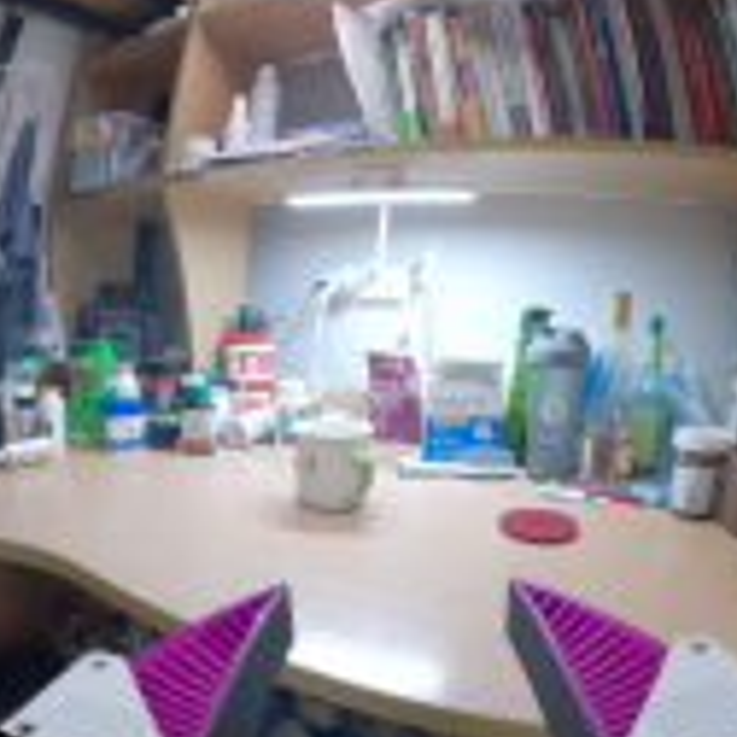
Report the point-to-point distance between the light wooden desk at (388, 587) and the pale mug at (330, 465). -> about 18.9 centimetres
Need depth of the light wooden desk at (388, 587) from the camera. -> about 40.3 centimetres
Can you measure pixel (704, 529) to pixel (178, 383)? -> about 86.8 centimetres
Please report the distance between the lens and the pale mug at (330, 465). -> about 56.6 centimetres
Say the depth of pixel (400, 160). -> about 67.7 centimetres
